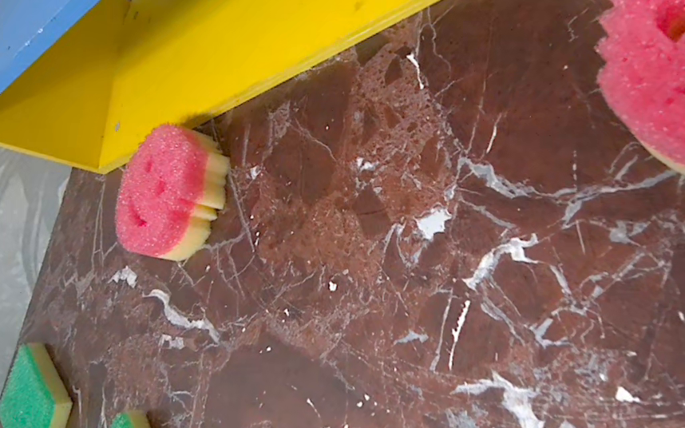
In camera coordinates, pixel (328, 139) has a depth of 36 centimetres.
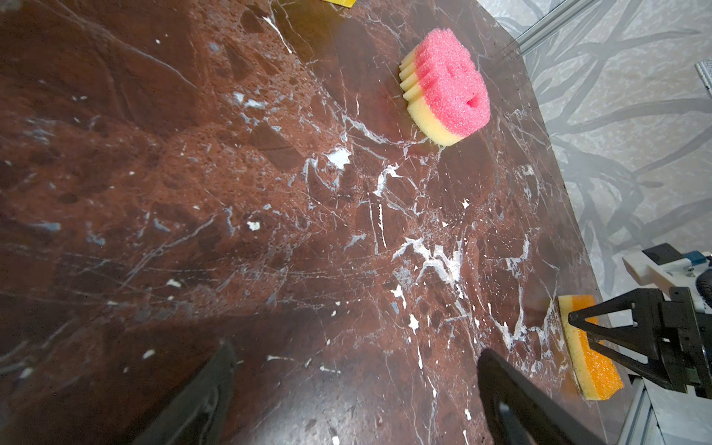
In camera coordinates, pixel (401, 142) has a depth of 23 centimetres.
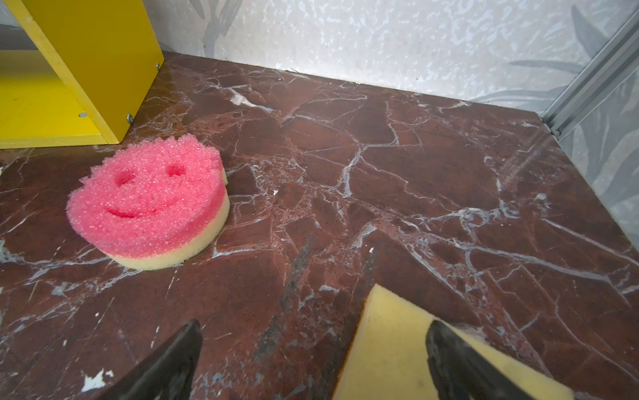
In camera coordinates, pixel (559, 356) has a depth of 15 centimetres.
